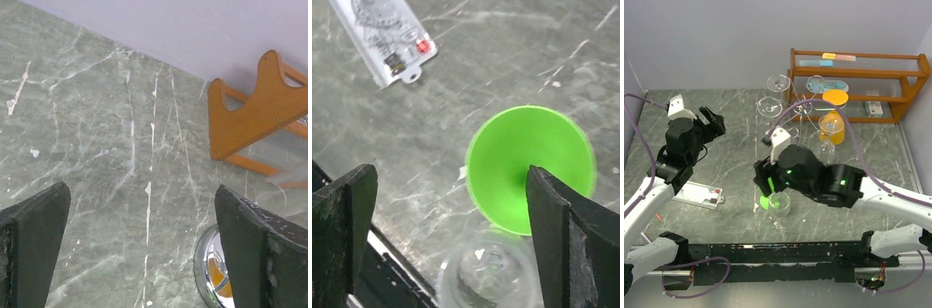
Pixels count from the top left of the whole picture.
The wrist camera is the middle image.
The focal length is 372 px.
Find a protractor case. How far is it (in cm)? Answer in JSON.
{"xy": [378, 18], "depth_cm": 45.8}
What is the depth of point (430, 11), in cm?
45.4
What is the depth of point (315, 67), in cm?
46.1
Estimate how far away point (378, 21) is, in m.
0.458
